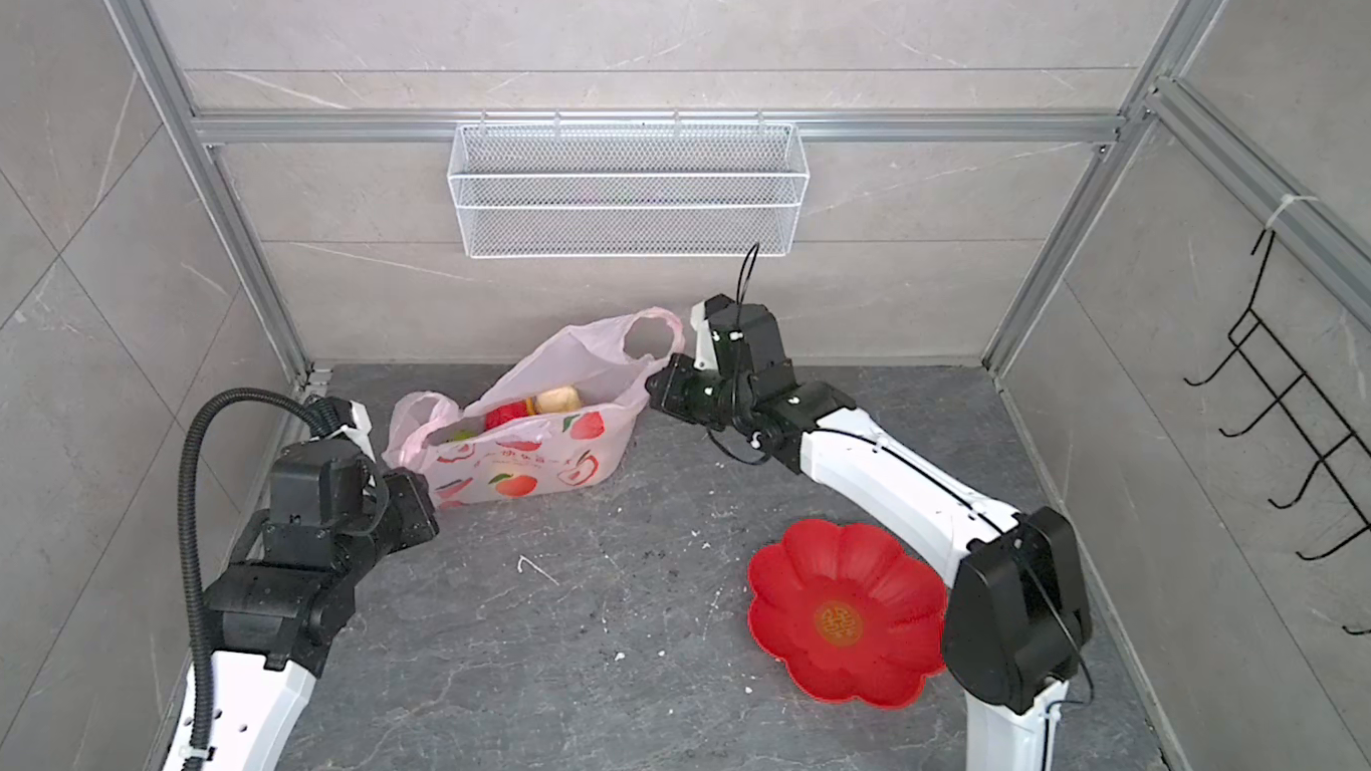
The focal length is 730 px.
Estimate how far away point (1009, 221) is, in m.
1.060
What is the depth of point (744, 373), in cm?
69.9
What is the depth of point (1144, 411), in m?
0.949
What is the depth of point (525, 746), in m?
0.843
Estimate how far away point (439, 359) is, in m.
1.261
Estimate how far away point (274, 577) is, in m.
0.490
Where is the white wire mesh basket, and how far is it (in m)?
(669, 200), 0.958 m
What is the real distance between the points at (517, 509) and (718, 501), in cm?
29.0
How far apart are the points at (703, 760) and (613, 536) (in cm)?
31.3
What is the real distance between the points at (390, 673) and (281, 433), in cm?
50.6
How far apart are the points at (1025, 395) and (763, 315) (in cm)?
76.6
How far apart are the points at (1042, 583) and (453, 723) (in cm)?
64.0
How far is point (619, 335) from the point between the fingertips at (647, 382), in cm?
8.1
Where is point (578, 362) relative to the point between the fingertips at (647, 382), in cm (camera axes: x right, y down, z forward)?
-8.9, -3.1, 6.9
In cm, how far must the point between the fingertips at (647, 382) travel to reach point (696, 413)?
12.3
